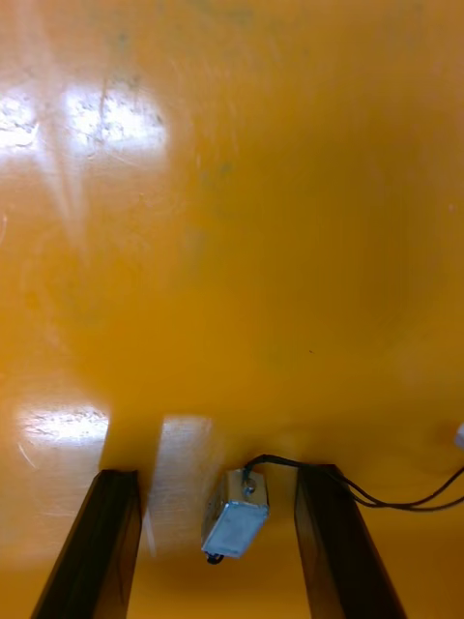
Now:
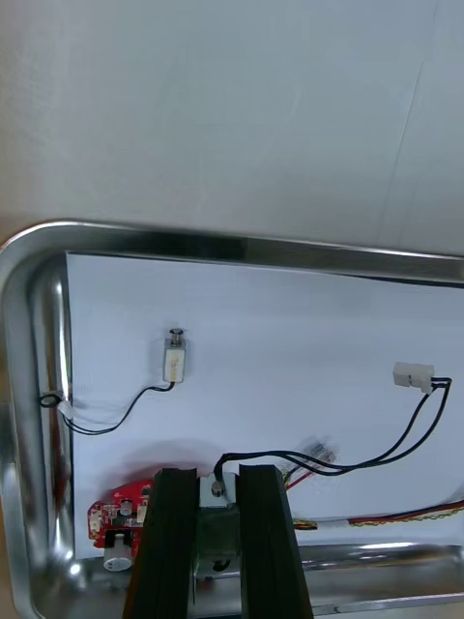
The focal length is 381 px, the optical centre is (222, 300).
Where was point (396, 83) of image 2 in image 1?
out of view
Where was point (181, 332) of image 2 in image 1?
out of view
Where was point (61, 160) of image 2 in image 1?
out of view
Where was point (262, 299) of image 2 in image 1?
out of view
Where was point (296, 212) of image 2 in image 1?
out of view
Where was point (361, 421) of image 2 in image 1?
out of view
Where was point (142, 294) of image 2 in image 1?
out of view
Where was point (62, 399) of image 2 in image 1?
out of view
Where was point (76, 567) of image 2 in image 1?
out of view
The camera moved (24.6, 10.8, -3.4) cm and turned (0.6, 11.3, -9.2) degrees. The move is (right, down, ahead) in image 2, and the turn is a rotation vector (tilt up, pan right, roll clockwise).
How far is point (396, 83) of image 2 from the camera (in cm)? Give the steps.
Match in image 1: out of view, so can't triangulate
Depth: about 17.2 cm
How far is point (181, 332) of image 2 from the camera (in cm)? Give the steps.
Match in image 1: out of view, so can't triangulate
Depth: about 19.4 cm
